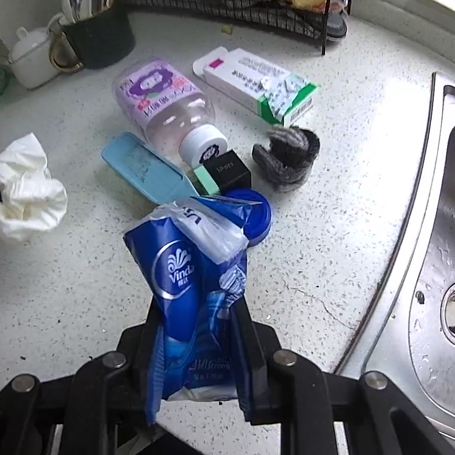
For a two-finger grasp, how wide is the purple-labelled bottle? Close to 7.0 centimetres.
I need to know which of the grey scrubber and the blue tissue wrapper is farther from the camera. It would be the grey scrubber.
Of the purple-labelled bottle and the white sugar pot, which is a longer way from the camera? The white sugar pot is deeper.
